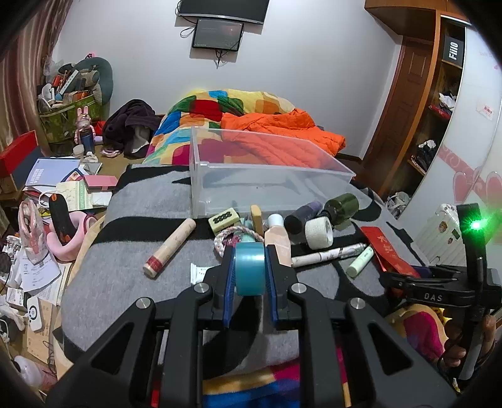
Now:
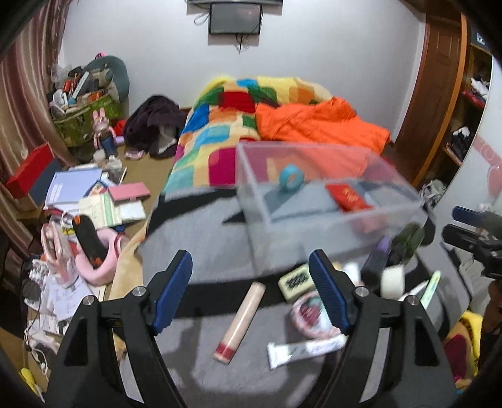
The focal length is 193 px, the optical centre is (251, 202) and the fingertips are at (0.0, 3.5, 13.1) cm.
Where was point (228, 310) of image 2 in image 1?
[163, 238]
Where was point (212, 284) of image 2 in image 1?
[155, 218]
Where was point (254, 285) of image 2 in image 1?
[187, 220]
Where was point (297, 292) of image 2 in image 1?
[220, 224]
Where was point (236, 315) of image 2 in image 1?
[167, 238]
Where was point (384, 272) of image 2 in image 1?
[308, 221]
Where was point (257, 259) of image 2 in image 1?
[195, 208]
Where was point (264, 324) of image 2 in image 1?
[191, 252]
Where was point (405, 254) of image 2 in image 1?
[336, 214]
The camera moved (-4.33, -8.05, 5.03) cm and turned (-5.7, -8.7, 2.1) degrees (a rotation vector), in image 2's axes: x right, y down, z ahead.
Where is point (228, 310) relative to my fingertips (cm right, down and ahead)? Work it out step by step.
Match in image 1: (163, 238)
Lens distortion: too large to triangulate
Depth ≈ 16.2 cm
Right of the camera ≈ -2.2 cm
Down from the camera ≈ 10.3 cm
Offset = (right, down, depth) − fingertips = (-2.2, 10.3, 16.2) − (0.0, 3.5, 13.1) = (-2.2, 6.8, 3.1) cm
Between the fingers? no
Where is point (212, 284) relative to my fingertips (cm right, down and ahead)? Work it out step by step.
Match in image 1: (155, 218)
Lens distortion: small
With the camera's turn undone = (155, 218) rotated by (5.7, 8.7, -2.1) degrees = (190, 201)
Parallax in y = 201 − 284 = -83 px
Pixels from centre = 201 − 202 = -1 px
Depth = (focal length × move down − pixels from centre × move ahead) / parallax = (193 × (-8.05) − (-1) × 5.03) / (-83) = (-1553.65 − (-5.03)) / (-83) = -1548.62 / (-83) = 18.7 cm
Right of the camera ≈ -4.1 cm
Down from the camera ≈ 8.5 cm
Offset = (right, down, depth) − fingertips = (-4.1, 8.5, 18.7) − (0.0, 3.5, 13.1) = (-4.1, 5.0, 5.6) cm
Between the fingers? no
